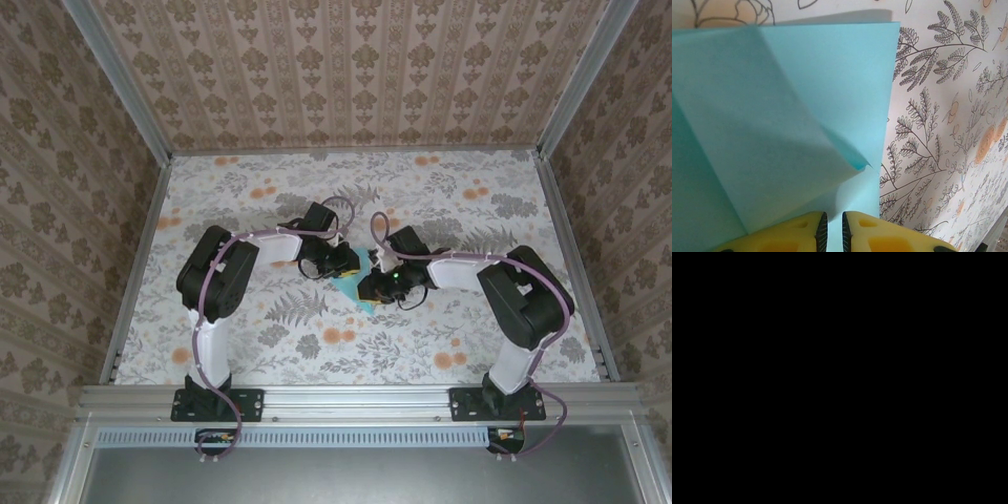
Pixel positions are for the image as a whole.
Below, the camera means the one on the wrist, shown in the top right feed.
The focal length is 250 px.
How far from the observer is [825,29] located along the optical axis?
0.216 feet

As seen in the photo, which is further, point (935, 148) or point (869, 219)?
point (935, 148)

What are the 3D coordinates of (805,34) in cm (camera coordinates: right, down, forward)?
(-0.9, -2.3, 6.2)

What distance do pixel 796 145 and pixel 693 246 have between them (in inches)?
1.43

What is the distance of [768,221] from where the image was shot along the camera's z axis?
0.073 metres

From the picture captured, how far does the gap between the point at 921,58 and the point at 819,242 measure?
0.269 feet

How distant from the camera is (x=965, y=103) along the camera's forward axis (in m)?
0.160

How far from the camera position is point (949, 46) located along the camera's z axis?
120mm

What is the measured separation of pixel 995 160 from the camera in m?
0.288

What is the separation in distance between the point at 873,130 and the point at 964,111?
3.78 inches

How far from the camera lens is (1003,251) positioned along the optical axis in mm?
639

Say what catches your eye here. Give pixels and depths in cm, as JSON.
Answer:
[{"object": "sheet", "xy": [839, 74], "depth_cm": 7.4}]

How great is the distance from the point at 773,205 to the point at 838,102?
0.122 feet

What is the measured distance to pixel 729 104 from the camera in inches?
2.11

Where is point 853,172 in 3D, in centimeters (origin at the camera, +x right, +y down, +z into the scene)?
(0.5, 1.8, 9.6)

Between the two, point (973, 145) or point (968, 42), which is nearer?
point (968, 42)

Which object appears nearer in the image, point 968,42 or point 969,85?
point 968,42

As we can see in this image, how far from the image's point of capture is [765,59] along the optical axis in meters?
0.056
